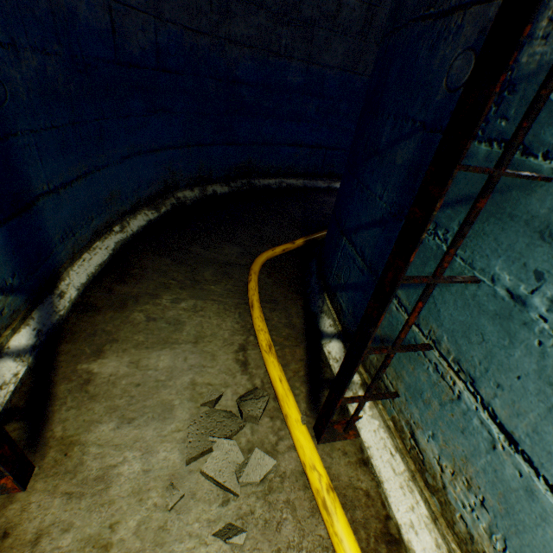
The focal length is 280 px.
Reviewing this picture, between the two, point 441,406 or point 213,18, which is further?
point 213,18

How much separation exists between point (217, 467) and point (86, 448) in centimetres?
53

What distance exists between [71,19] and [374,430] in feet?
8.89

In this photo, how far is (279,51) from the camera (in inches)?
129

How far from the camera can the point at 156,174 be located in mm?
2746

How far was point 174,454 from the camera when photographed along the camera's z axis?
3.74ft

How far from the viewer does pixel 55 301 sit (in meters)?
1.59

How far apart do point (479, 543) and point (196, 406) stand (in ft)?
3.66

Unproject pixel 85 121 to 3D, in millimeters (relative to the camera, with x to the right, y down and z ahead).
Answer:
(-1249, -1017, 1812)

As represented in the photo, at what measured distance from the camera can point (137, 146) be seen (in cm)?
241

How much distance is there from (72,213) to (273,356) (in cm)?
157

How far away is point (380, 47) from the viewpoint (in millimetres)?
1510

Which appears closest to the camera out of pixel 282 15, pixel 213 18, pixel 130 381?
pixel 130 381

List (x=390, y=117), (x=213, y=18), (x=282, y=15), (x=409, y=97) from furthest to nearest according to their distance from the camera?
(x=282, y=15) > (x=213, y=18) > (x=390, y=117) > (x=409, y=97)

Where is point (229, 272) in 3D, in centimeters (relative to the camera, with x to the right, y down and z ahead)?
(-38, -3, 225)

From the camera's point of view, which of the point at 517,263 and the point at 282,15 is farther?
the point at 282,15

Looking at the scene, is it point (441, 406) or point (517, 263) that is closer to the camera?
point (517, 263)

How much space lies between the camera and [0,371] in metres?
1.20

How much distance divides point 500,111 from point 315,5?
3598 millimetres

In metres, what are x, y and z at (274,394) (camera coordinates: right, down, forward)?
(-0.01, 0.61, 1.43)

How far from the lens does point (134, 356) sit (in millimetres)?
1483

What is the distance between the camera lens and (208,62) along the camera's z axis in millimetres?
2812

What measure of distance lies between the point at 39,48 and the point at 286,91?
112 inches
